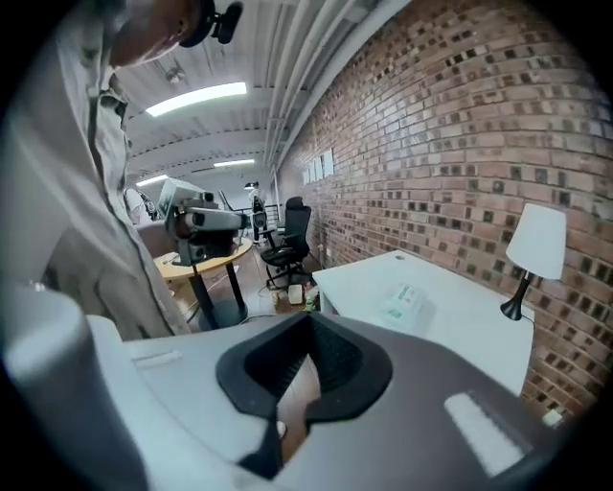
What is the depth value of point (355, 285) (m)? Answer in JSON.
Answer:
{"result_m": 0.564}
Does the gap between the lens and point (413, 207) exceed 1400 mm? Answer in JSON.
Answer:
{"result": false}
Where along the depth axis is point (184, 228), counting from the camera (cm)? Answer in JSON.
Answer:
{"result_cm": 18.9}
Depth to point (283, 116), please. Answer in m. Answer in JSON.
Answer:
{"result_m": 1.915}
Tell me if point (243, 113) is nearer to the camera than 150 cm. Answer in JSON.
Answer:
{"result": false}
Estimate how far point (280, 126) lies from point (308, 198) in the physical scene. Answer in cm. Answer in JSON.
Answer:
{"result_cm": 153.6}
